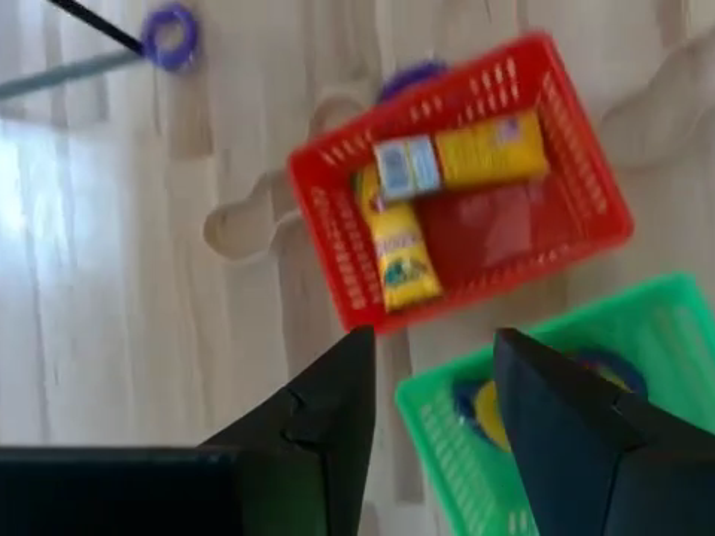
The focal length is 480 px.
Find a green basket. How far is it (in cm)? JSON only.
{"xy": [651, 322], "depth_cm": 26.6}
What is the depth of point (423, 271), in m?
0.26
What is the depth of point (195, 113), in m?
0.35
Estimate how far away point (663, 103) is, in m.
0.27
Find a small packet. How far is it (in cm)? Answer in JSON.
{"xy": [407, 273], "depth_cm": 26.5}
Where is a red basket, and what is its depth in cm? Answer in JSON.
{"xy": [507, 233], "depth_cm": 28.9}
